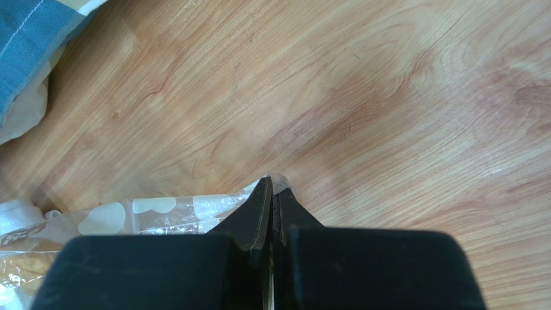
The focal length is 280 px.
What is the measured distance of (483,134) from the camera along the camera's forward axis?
0.145m

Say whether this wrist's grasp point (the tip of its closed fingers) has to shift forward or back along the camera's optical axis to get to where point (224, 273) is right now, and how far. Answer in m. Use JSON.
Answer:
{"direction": "back", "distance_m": 0.113}

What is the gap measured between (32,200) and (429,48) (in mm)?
448

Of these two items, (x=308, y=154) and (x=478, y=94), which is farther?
(x=308, y=154)

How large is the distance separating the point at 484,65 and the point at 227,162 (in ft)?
0.551

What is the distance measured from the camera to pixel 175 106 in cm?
22.0

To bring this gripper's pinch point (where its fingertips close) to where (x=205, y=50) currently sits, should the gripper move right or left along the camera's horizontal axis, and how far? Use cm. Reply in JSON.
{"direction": "left", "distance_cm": 4.7}

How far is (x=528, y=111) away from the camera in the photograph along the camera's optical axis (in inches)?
5.33

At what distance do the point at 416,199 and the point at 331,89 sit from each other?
84mm

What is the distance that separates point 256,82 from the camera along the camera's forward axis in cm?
18.8

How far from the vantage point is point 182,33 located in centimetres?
20.2

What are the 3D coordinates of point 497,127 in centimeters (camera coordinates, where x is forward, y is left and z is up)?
(14.2, -11.6, 1.4)

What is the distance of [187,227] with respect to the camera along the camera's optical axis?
0.789 ft

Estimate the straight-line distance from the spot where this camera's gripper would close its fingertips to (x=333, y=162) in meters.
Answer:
0.052

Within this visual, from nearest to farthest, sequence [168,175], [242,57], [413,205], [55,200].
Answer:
[413,205] → [242,57] → [168,175] → [55,200]

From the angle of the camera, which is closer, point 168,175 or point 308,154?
point 308,154

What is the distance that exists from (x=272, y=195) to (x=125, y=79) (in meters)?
0.188

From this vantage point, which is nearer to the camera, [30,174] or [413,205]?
[413,205]

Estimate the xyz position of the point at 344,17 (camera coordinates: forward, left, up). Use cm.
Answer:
(15.8, -4.1, 7.8)

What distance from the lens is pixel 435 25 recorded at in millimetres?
142

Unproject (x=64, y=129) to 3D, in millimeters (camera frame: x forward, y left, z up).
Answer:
(284, 214, 26)

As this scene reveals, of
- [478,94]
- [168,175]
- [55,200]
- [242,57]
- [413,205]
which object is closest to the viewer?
[478,94]

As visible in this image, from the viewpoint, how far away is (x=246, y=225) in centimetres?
8.4

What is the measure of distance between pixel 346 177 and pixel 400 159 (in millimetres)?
34

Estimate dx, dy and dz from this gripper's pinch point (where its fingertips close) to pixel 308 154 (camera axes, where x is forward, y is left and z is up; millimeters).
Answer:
(37, -25, 17)

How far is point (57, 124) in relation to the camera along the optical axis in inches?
11.30

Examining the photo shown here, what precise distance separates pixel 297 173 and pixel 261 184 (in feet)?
0.199
